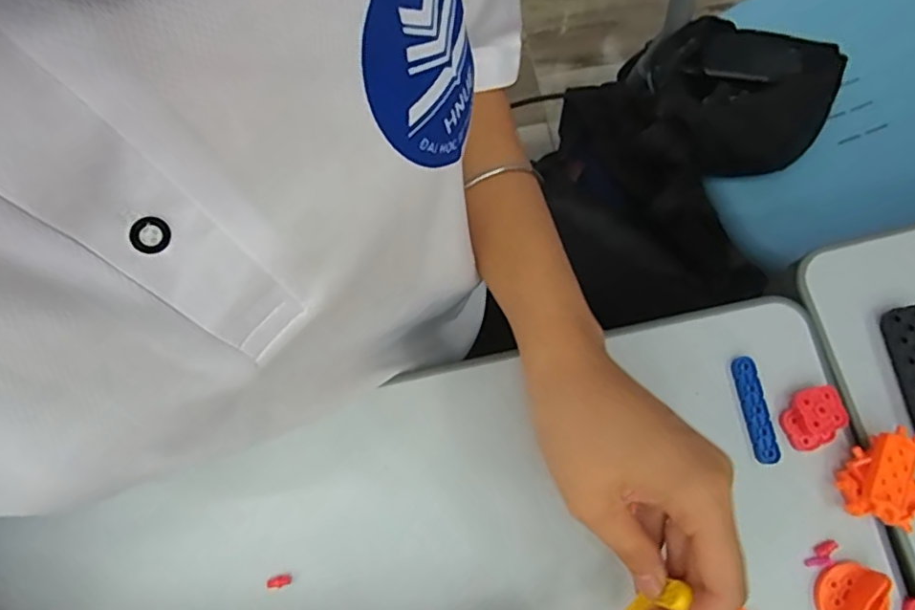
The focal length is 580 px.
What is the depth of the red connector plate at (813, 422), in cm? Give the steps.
Endpoints: (783, 432), (843, 403)
Real size: about 3.8 cm
Size in the image = sqrt((843 - 783)^2 + (432 - 403)^2) = 67 px
Depth = focal length * real size / size in the image = 580 * 3.8 / 67 = 32.9 cm
